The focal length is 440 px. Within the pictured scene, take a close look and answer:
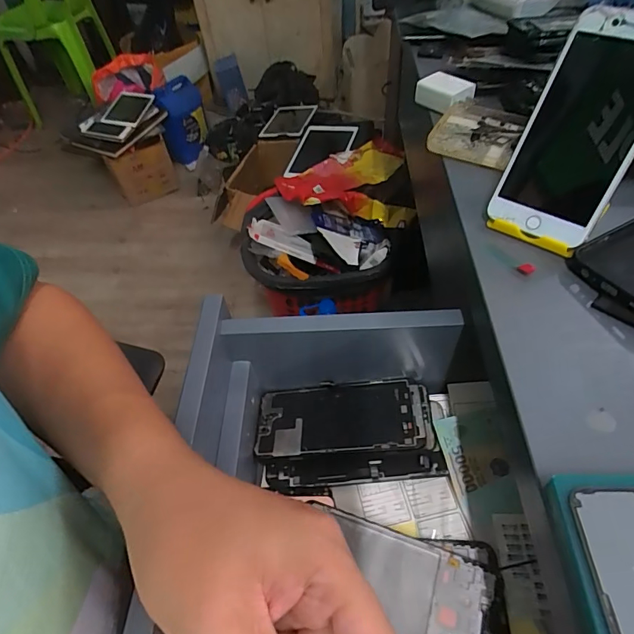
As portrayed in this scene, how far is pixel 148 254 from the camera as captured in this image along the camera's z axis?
1523 millimetres

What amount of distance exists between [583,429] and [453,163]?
272mm

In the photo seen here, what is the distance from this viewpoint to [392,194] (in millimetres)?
896

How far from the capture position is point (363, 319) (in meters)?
0.377

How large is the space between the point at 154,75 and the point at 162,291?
1.044m

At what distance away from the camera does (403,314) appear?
1.237ft

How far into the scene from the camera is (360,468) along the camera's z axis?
15.32 inches

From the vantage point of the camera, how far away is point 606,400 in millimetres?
259

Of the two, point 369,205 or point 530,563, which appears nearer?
point 530,563

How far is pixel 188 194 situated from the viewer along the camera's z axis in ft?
5.333

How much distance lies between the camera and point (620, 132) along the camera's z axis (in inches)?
11.93

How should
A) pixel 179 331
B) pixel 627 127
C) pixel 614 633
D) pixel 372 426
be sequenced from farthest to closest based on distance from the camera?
pixel 179 331
pixel 372 426
pixel 627 127
pixel 614 633

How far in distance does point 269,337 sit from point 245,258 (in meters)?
0.534

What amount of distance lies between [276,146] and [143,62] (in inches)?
33.88

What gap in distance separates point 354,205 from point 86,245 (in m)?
1.088

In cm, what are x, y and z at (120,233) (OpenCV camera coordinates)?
(-68.5, -28.9, 153.6)

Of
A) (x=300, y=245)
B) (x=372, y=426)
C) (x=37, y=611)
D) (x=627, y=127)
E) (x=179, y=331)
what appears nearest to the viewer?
(x=37, y=611)

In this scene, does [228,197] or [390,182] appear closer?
[390,182]

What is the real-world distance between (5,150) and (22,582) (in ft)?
7.811

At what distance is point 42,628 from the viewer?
20.1cm

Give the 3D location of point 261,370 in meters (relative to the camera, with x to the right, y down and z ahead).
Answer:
(-0.054, 0.052, 0.429)

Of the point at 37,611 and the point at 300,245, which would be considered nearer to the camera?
the point at 37,611

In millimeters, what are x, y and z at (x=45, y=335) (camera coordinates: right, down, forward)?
(-191, 13, 311)
